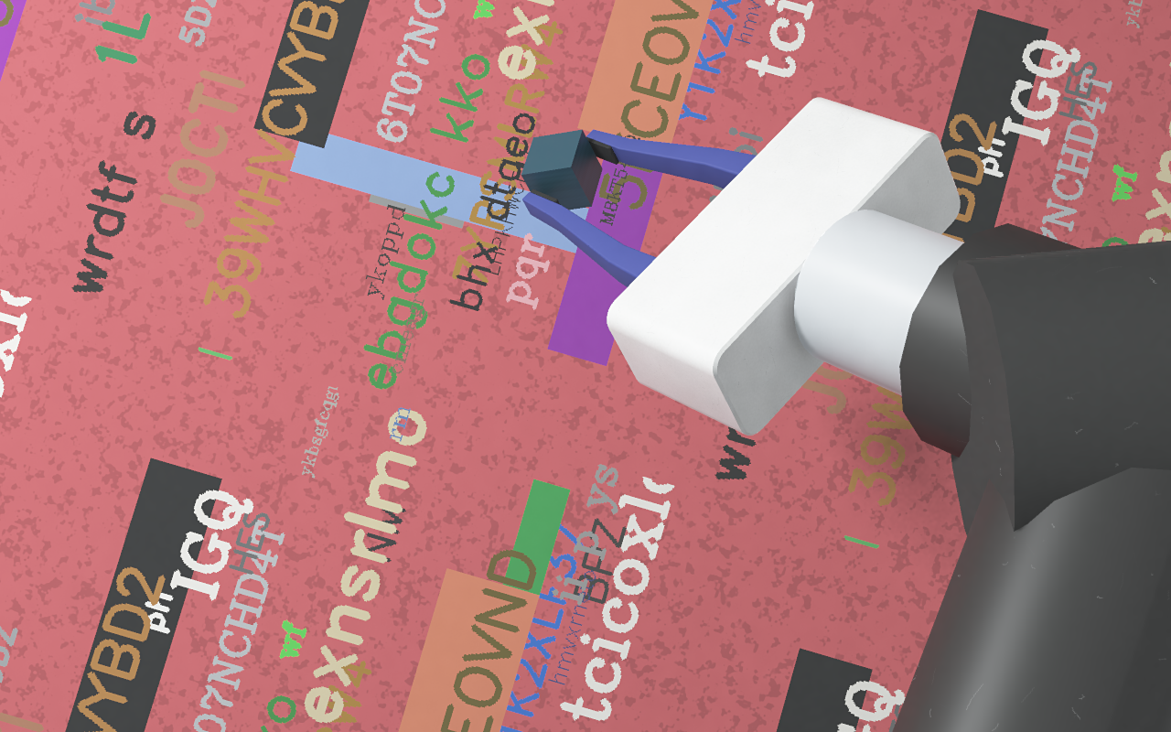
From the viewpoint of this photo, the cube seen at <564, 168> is 82.6 centimeters away.
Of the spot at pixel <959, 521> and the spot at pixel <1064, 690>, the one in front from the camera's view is the spot at pixel <1064, 690>.
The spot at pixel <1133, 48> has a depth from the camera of 100.9 centimeters.
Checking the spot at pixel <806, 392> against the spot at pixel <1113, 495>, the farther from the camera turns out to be the spot at pixel <806, 392>.
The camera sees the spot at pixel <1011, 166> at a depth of 100.3 centimeters.
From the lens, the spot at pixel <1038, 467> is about 59.5 centimeters away.
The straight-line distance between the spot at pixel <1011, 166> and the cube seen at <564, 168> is 27.9 centimeters.
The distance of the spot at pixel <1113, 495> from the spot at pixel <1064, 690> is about 6.0 centimeters.
